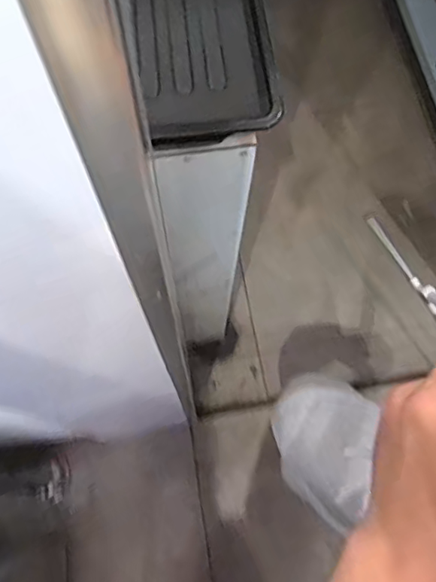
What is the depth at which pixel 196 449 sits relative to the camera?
3.848ft

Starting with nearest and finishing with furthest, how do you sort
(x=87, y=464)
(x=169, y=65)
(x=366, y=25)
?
(x=169, y=65), (x=87, y=464), (x=366, y=25)

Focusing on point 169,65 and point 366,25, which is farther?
point 366,25

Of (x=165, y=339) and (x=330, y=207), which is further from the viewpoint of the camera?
(x=330, y=207)

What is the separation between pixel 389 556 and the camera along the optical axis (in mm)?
303

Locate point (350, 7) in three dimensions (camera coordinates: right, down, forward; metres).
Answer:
(0.384, -0.820, 1.519)

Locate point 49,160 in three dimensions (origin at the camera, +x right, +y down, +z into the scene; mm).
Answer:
(-324, -252, 1034)

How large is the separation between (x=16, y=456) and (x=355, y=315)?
0.771 metres

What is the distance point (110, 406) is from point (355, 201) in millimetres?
734

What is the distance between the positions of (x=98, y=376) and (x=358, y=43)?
114.0cm

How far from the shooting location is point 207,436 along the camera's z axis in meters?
1.177

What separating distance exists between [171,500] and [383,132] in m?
0.990

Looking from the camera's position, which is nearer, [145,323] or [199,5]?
[199,5]

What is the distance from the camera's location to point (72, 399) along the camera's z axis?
45.53 inches

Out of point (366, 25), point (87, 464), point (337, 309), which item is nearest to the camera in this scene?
point (87, 464)

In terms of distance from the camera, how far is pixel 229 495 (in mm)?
1147

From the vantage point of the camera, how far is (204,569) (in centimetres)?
110.8

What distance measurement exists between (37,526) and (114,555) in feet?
0.514

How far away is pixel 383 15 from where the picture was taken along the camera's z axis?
4.692ft

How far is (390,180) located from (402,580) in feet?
4.019

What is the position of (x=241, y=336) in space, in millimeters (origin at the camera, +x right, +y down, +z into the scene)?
(51, 96, 1231)

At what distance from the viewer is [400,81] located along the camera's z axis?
137.6 centimetres

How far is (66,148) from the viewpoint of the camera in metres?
1.040
